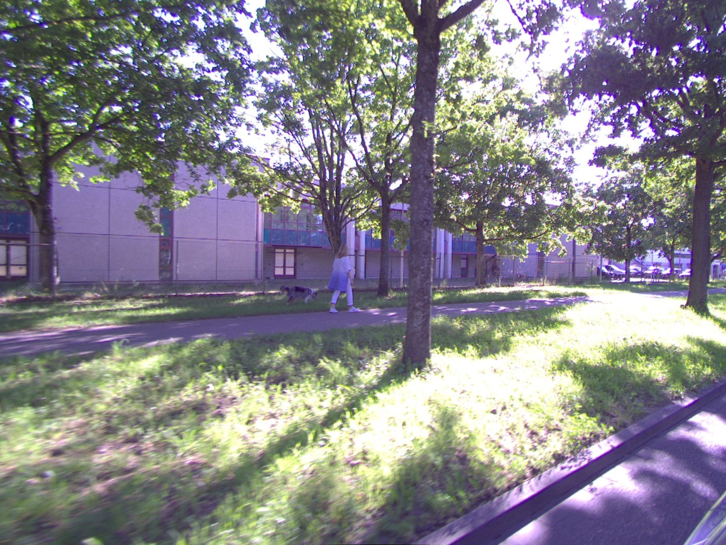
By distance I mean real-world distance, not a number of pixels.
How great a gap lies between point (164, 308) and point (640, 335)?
34.4 ft

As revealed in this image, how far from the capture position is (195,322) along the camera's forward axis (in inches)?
344

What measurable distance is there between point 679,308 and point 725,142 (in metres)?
4.80

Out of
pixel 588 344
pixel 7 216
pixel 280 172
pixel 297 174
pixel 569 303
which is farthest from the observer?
pixel 7 216

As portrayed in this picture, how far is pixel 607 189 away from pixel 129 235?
3549 cm

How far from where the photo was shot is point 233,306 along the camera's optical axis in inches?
432

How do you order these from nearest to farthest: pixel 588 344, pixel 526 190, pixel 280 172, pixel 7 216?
pixel 588 344 → pixel 280 172 → pixel 526 190 → pixel 7 216

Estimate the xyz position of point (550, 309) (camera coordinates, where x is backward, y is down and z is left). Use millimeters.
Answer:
(-12017, 962, -5057)

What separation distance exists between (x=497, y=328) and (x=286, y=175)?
12759 mm

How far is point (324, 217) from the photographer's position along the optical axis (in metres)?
19.5

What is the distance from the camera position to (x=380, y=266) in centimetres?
4392

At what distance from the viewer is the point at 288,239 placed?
35978mm

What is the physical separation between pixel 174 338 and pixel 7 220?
25.7m

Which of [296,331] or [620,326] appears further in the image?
[620,326]

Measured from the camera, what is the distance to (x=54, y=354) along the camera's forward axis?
568 centimetres

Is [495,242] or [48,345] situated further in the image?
[495,242]

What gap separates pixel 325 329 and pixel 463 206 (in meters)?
18.8

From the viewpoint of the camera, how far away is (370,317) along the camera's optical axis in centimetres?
1024

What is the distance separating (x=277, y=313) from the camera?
10.4 m

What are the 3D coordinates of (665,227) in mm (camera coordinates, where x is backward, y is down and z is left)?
(-29610, -2937, -20397)

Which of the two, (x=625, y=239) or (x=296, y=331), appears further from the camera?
(x=625, y=239)

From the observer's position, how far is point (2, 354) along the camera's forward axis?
5.51 meters

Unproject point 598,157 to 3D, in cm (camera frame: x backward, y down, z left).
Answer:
(-1332, -334, -712)
